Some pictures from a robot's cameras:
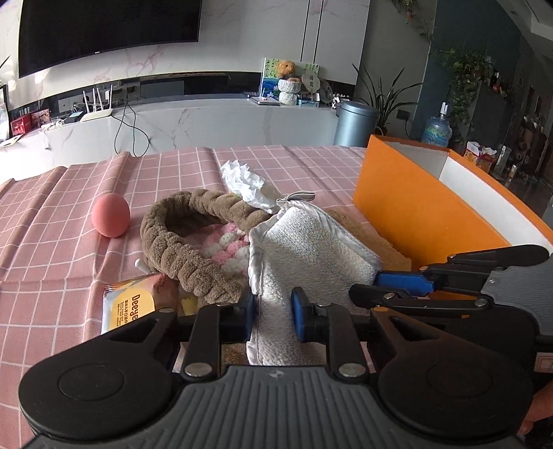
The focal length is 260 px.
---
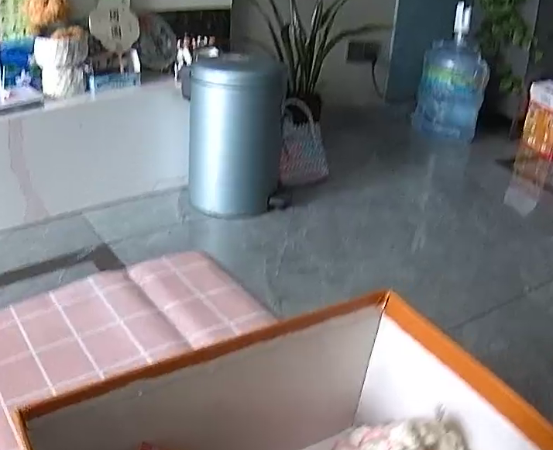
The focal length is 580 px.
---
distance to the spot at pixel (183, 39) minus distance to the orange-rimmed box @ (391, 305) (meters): 1.378
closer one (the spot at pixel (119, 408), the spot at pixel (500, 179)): spot at pixel (119, 408)
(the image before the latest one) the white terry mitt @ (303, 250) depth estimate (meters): 0.170
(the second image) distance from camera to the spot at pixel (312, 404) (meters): 0.327
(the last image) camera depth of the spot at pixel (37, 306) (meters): 0.456
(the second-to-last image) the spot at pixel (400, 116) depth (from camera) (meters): 2.042
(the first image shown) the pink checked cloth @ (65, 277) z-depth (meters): 0.217
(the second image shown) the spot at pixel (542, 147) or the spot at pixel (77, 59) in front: spot at pixel (77, 59)
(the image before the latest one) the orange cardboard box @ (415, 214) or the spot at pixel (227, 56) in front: orange cardboard box @ (415, 214)
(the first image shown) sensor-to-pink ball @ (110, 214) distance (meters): 0.263
